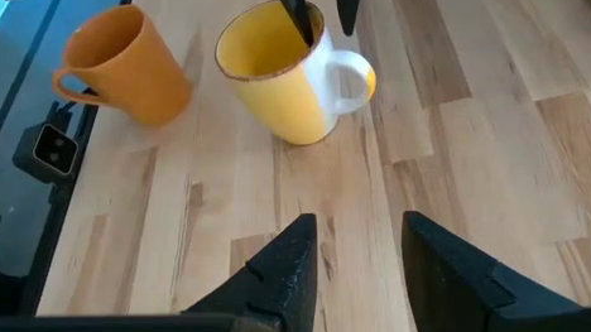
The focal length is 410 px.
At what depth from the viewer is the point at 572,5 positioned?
35.9 cm

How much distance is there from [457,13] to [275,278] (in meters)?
0.407

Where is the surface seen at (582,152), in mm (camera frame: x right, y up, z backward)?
(212, 10, -288)

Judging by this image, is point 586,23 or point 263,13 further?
point 586,23

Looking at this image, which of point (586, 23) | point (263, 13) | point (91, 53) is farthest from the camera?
point (91, 53)

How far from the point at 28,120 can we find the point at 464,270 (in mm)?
2485

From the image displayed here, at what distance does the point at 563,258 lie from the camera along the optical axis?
0.841 feet

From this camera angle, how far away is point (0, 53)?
2619 mm

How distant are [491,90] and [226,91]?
264mm

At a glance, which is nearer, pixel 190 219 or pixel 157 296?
pixel 157 296

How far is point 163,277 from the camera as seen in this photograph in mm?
349

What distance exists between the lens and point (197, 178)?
39.3 centimetres

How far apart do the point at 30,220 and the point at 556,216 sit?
192.2 cm

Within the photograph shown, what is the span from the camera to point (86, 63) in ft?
1.349

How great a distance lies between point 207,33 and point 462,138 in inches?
13.34

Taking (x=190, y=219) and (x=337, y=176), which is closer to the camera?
(x=337, y=176)

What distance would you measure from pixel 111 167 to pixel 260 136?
16.6cm

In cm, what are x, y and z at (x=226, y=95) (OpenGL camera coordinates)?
(-7.3, 7.6, -44.3)

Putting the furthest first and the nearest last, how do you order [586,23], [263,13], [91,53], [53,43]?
[53,43]
[91,53]
[586,23]
[263,13]

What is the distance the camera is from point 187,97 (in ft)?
1.487

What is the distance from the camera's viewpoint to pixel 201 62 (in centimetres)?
48.5

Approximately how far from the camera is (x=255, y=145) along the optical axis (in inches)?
15.44

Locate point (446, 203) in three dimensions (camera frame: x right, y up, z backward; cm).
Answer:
(11.4, -2.8, -30.2)
